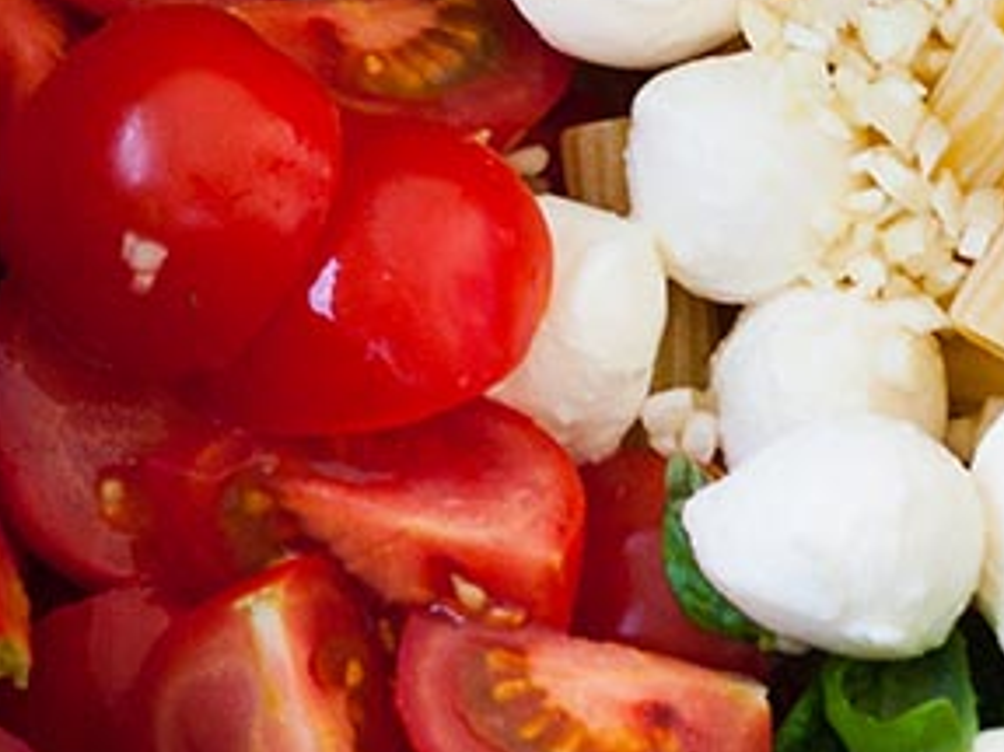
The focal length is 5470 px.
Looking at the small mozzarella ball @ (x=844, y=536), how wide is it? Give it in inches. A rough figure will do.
1 in
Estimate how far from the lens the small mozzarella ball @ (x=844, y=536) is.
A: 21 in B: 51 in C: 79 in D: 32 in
A
